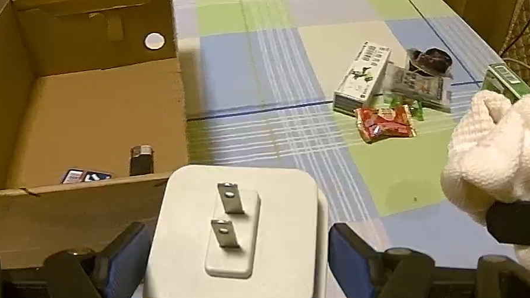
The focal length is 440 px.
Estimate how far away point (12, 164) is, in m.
0.45
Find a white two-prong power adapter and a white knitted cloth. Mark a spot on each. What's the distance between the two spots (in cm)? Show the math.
White two-prong power adapter: at (237, 264), depth ≈ 12.9 cm
White knitted cloth: at (509, 152), depth ≈ 14.8 cm
Gap across the image ≈ 11.0 cm
Depth gap = 14.8 - 12.9 = 1.9 cm
Distance = √(gap across the image² + depth gap²) = √(11.0² + 1.9²) = 11.2 cm
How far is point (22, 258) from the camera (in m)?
0.30
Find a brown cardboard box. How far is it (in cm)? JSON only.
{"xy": [63, 86], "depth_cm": 55.5}
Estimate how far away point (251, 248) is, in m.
0.13
